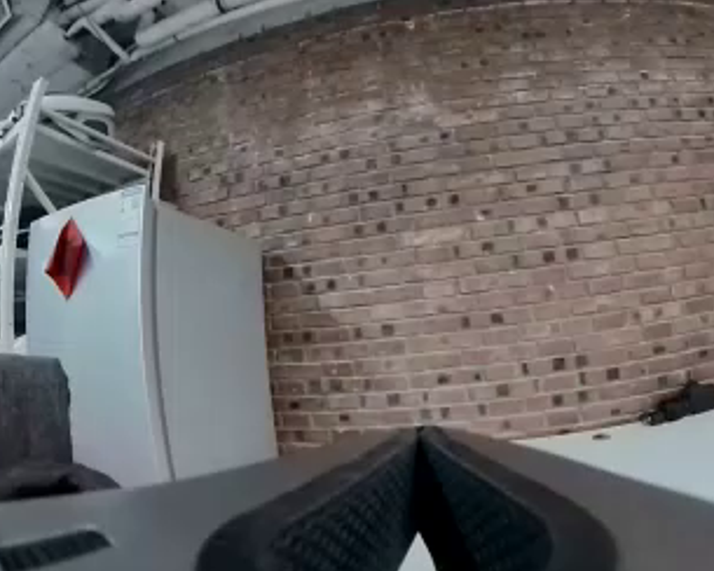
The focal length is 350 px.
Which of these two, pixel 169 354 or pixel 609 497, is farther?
pixel 169 354

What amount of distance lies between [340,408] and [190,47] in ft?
6.142

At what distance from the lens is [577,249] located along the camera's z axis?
100.0 cm

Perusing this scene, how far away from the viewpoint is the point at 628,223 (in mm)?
947

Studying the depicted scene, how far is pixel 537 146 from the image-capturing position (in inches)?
41.50

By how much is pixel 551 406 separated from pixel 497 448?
3.713 ft

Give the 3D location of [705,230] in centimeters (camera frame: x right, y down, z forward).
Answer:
(118.6, -17.3, 85.1)

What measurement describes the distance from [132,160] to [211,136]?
360 millimetres

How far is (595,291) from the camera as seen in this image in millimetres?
975

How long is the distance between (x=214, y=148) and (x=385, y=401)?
1.249 meters

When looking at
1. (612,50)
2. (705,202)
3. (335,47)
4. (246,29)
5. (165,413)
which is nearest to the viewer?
(165,413)

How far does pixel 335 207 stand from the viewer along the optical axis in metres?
1.265

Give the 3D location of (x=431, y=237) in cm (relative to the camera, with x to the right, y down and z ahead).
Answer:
(24.8, -16.0, 115.2)

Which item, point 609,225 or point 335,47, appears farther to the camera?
point 335,47

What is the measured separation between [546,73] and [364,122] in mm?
719

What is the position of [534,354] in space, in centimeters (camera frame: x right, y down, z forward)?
(55.8, 22.9, 102.8)

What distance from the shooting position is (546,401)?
100.8 cm

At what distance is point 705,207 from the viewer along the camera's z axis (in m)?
0.851

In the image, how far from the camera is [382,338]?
3.888 ft

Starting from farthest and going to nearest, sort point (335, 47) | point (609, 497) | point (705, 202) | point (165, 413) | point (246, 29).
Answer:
1. point (246, 29)
2. point (335, 47)
3. point (705, 202)
4. point (165, 413)
5. point (609, 497)

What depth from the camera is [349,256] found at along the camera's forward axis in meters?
1.237

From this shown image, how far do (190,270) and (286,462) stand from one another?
36.00 inches

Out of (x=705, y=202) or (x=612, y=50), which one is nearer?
(x=705, y=202)
